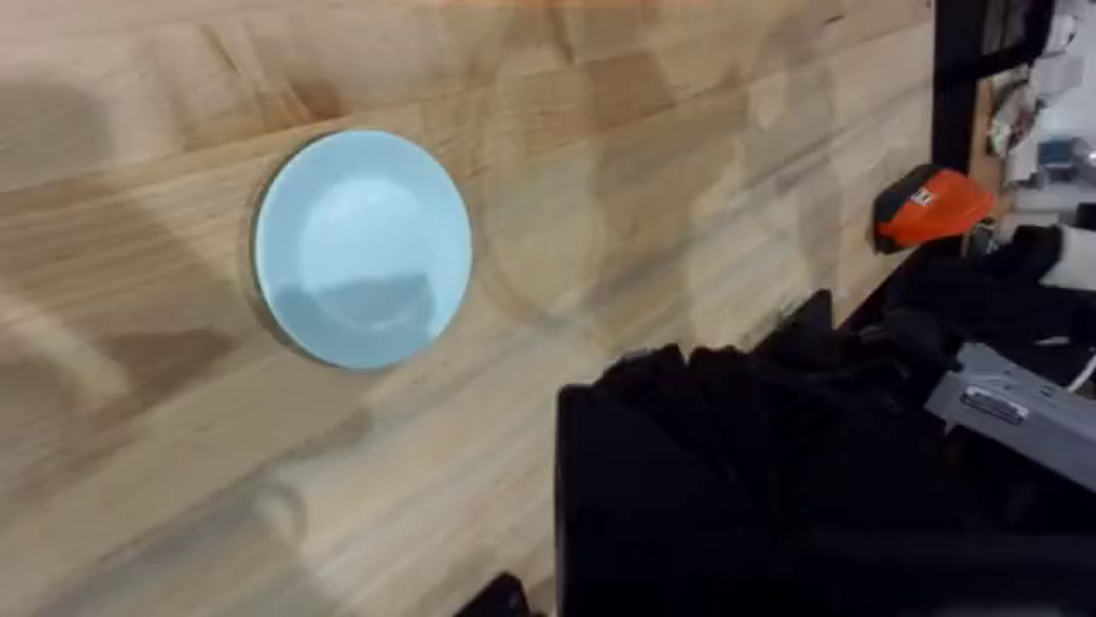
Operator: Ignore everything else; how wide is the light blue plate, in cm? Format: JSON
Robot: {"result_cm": 11.3}
